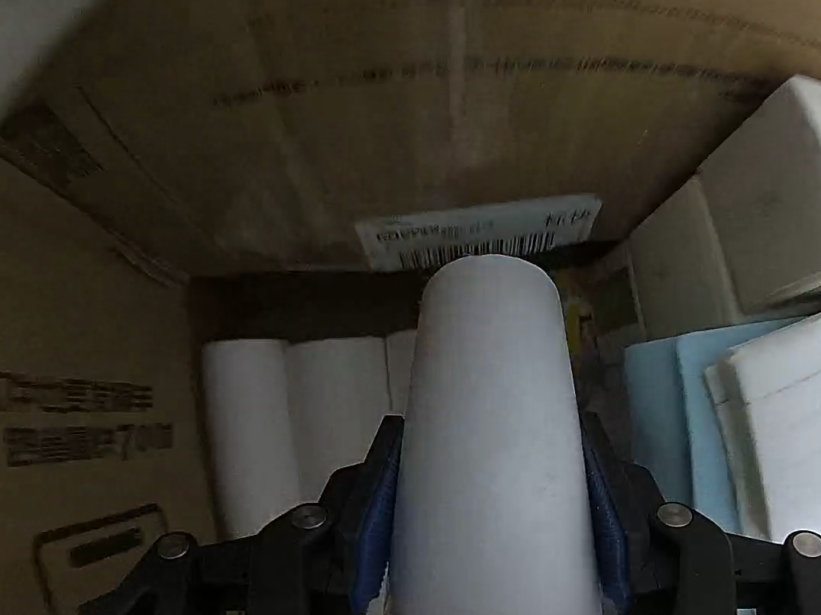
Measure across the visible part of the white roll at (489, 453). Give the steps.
True size ≈ 3.8 cm
Endpoints: (402, 453), (582, 453)
Apparent size = 582 - 402 = 180 px
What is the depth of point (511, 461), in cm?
8.6
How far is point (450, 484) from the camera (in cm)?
8.4
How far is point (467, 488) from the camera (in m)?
0.08
